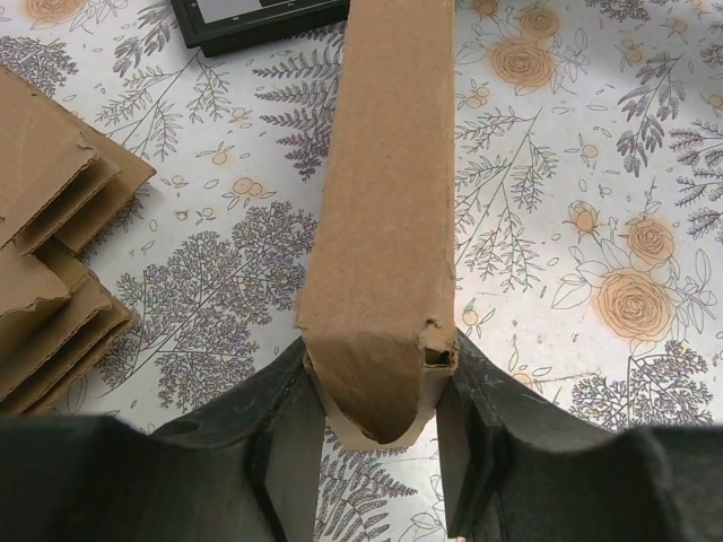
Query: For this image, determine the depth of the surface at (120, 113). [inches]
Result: Estimated at 11.9 in.
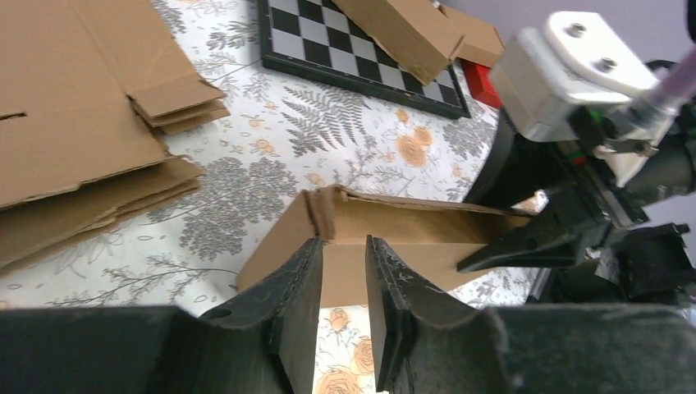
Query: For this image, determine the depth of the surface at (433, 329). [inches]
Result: Estimated at 1.6 in.
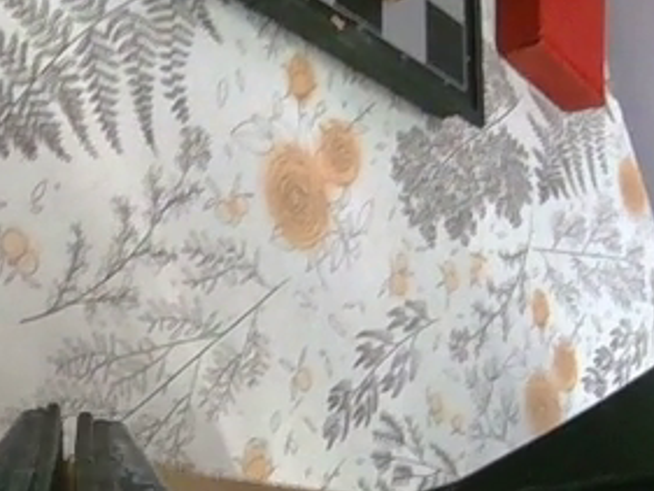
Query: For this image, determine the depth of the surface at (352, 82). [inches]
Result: Estimated at 19.1 in.
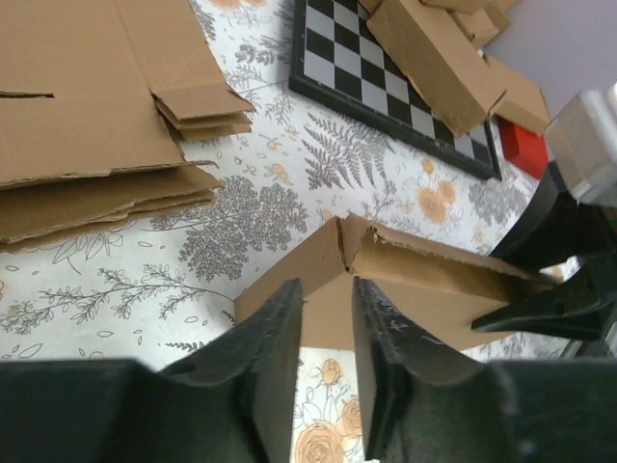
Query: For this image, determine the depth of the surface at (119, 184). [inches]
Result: Estimated at 9.2 in.
